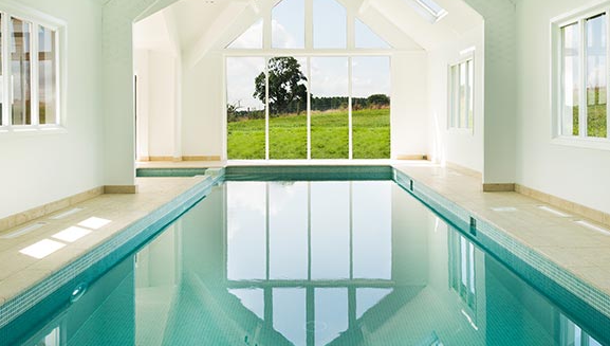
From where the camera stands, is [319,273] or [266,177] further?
[266,177]

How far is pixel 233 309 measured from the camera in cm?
424

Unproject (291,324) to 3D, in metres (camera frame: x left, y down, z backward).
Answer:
(0.09, 0.94, -3.95)

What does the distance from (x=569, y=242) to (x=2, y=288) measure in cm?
441

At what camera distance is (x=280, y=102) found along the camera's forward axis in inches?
620

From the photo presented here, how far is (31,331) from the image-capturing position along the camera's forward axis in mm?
3857

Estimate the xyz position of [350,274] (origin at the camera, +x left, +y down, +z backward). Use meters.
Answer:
(-0.38, 0.85, -5.30)

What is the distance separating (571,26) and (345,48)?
25.8 feet

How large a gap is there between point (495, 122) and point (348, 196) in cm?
273

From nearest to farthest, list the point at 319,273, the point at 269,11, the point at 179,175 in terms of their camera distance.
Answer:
the point at 319,273 < the point at 179,175 < the point at 269,11

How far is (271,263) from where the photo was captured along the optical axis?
5.68 meters

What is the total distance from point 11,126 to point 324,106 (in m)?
10.2

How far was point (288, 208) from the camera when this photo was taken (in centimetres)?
905

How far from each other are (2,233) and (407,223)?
4516 mm

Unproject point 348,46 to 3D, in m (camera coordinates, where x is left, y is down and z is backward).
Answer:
(-1.02, -3.00, -15.01)

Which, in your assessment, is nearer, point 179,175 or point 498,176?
point 498,176

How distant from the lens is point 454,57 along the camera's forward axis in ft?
41.6

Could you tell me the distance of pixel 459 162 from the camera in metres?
12.5

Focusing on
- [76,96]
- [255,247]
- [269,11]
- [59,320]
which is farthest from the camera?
[269,11]

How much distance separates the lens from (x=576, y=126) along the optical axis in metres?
7.53

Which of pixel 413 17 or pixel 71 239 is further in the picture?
pixel 413 17

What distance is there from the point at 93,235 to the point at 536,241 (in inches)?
156

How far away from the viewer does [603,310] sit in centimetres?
397
